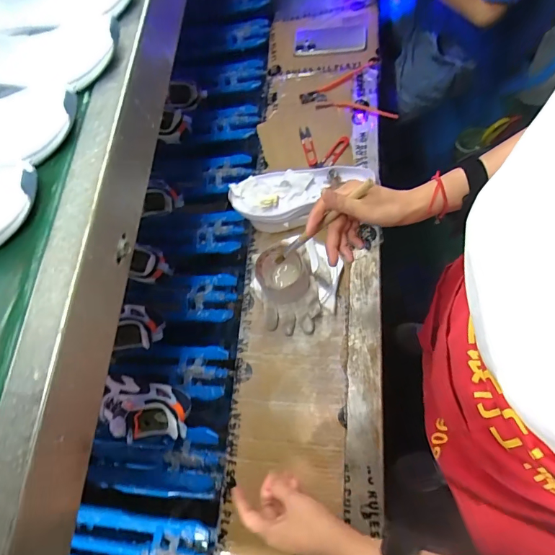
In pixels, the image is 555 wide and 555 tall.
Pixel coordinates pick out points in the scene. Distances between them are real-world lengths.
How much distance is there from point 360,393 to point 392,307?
72.5cm

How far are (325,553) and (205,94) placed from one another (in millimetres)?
892

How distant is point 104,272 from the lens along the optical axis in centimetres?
41.0

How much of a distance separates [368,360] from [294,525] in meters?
0.28

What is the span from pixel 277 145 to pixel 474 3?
408 mm

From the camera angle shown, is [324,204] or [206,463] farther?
[206,463]

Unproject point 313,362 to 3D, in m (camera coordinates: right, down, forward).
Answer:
(0.057, 0.136, 0.657)

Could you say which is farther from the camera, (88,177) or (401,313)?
(401,313)

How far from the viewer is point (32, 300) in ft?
1.16

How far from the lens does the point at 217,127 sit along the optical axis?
93.1 centimetres

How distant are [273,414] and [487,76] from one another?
94.7 centimetres

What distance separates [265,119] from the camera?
854 millimetres

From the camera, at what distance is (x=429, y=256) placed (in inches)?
49.65

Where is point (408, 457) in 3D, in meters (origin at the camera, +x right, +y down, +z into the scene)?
(0.391, 0.538, 1.221)

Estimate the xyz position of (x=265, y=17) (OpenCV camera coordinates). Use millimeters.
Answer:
(-29, -639, 1004)

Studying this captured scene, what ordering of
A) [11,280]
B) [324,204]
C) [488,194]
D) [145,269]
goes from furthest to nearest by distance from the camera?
1. [145,269]
2. [324,204]
3. [11,280]
4. [488,194]

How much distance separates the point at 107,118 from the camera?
0.42m

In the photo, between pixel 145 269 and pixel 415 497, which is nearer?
pixel 145 269

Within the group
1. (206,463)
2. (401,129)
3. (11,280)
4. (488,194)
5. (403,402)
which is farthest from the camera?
(403,402)

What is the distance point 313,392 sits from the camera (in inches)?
24.90

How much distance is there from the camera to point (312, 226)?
1.638ft

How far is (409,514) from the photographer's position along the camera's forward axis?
3.706 feet

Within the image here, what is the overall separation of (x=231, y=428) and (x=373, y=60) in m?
0.75
